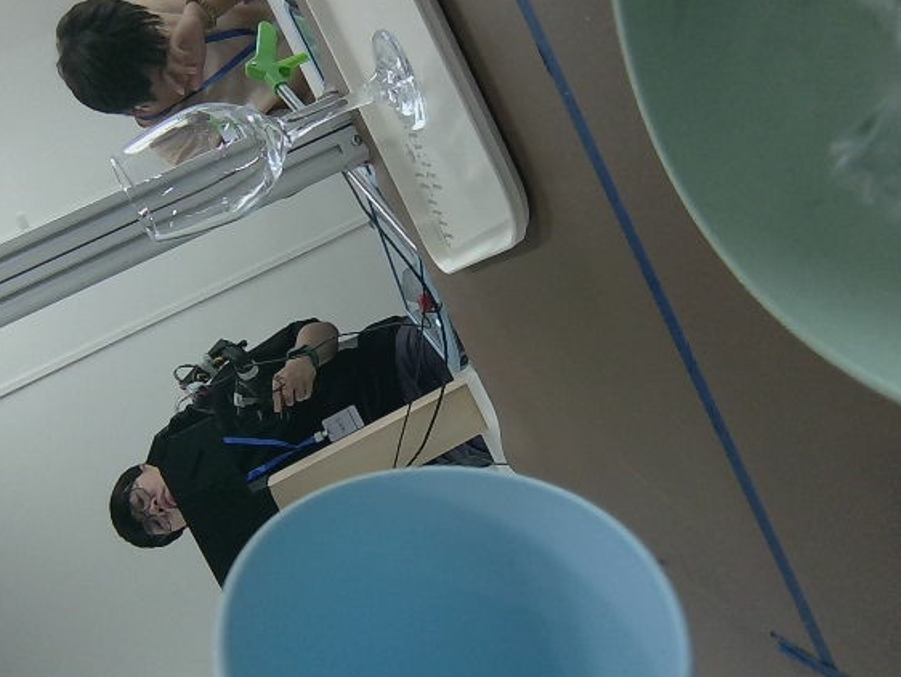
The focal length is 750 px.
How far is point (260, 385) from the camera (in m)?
1.444
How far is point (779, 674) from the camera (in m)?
0.393
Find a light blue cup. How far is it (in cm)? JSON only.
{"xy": [542, 631], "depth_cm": 19.2}
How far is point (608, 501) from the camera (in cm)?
52.6
